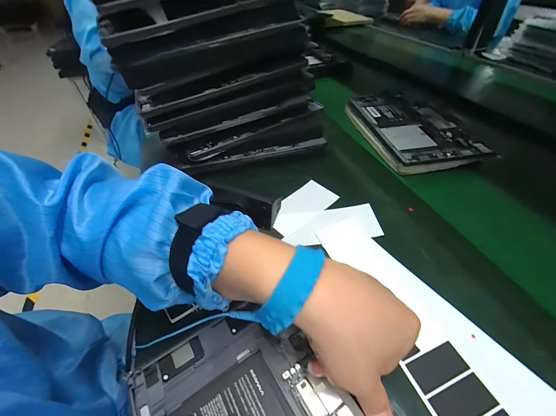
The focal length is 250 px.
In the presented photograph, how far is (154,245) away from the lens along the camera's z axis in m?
0.168

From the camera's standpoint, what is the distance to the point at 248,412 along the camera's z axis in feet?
0.635

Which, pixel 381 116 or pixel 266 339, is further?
pixel 381 116

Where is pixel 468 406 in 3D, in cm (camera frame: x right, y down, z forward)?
(15.4, 16.0, 20.5)

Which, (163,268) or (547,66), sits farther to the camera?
(547,66)

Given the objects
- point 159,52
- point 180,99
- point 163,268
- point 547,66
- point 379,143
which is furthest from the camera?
point 547,66

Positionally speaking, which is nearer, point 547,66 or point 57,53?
point 547,66

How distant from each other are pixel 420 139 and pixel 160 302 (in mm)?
466

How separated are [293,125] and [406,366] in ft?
1.193

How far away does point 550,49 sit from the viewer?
719 mm

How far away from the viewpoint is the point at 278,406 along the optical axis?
0.640ft

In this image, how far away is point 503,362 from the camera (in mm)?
223

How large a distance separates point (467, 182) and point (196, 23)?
1.539 feet

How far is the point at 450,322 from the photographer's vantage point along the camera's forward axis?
0.815 feet

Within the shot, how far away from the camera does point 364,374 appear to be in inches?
6.07

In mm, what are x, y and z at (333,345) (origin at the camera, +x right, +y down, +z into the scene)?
(33, 82, 150)

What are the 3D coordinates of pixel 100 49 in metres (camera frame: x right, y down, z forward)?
(-0.443, -0.395, 0.636)

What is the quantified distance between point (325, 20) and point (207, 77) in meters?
1.154

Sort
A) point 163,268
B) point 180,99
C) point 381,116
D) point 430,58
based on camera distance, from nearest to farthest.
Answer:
point 163,268 < point 180,99 < point 381,116 < point 430,58

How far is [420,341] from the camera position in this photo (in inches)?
9.37

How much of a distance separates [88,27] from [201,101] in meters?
0.557

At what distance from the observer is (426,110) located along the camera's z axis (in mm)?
527

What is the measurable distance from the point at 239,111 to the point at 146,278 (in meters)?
0.301
